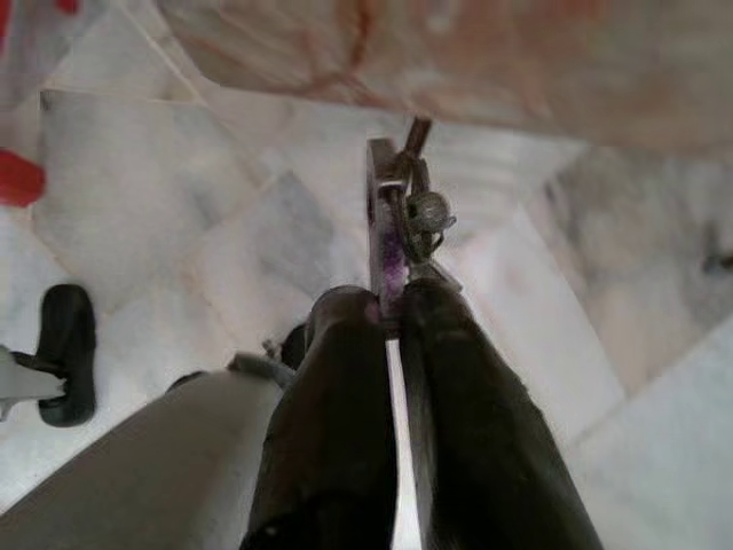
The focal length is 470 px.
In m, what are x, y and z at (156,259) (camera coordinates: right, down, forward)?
(-0.293, -0.017, 0.656)

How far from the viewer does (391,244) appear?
9.9 cm

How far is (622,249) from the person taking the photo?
659 millimetres

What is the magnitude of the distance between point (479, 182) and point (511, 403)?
2.075 ft

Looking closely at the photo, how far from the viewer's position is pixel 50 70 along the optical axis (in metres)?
0.66

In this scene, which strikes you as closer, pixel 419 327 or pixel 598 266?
pixel 419 327

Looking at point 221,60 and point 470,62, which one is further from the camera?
point 221,60

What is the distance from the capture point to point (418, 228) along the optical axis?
98 millimetres

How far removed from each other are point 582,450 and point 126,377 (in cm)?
65.5

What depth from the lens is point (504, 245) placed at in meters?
0.66

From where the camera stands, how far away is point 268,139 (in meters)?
0.66

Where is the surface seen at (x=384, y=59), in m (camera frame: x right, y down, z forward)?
(0.014, -0.140, 0.304)

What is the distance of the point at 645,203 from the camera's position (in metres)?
0.66

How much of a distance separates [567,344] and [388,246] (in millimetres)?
637

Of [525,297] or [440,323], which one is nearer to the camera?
[440,323]

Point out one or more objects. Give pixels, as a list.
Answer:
- ring (402, 217)

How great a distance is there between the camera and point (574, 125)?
0.36 metres

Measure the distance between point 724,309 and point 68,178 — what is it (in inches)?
37.65
